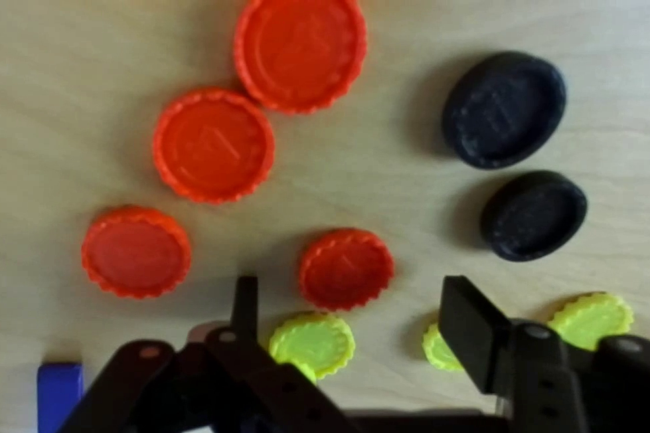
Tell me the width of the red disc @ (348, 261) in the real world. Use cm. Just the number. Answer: 3.2
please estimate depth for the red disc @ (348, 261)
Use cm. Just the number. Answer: 15.9
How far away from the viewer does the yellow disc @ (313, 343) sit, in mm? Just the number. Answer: 179
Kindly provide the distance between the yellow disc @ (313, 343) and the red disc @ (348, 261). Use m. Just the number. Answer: 0.038
